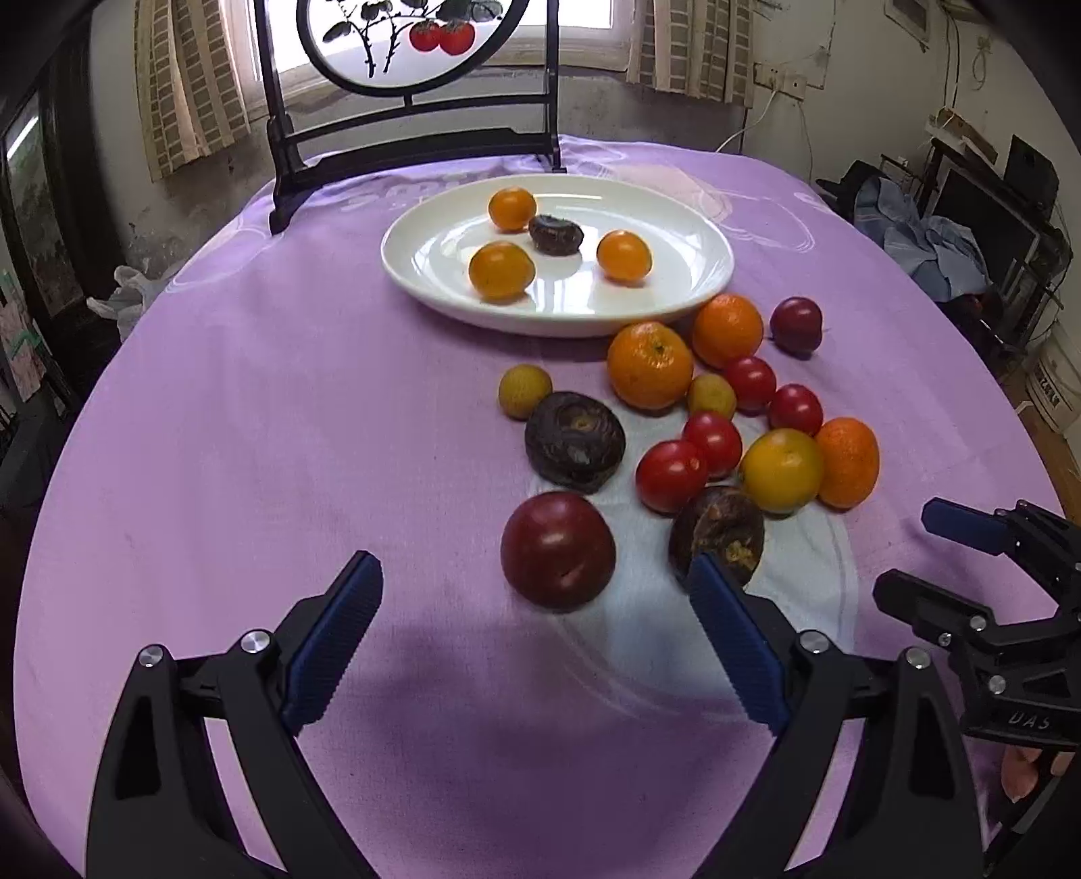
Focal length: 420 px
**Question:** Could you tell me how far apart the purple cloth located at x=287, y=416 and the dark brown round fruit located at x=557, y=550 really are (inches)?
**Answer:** 7 inches.

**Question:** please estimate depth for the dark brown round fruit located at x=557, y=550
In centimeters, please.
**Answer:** 13 centimeters.

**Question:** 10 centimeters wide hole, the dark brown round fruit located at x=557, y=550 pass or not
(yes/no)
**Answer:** Yes.

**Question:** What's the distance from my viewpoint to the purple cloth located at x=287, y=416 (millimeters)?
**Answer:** 203 millimeters.

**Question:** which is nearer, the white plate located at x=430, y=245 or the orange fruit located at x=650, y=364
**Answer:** The orange fruit.

